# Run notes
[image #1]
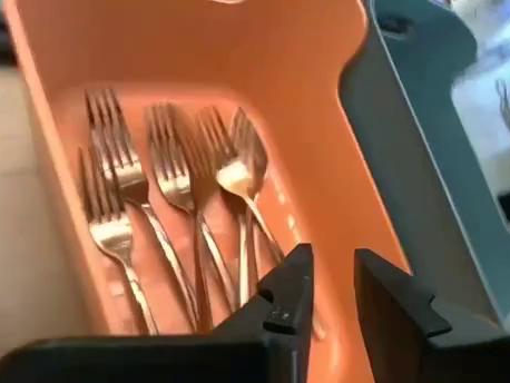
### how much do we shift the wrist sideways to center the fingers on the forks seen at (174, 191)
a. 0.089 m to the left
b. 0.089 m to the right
a. 0.089 m to the left

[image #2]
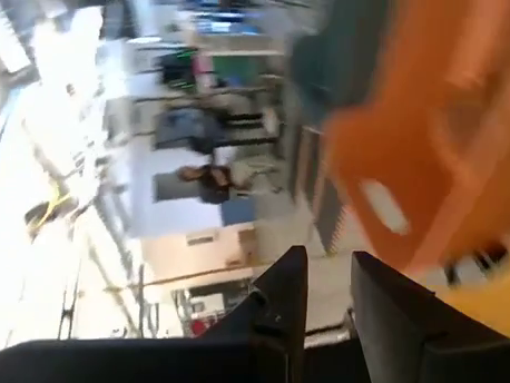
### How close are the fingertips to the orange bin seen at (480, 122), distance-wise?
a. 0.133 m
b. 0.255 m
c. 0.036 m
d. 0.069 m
b. 0.255 m

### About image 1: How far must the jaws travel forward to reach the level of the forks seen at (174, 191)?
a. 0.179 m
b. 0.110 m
b. 0.110 m

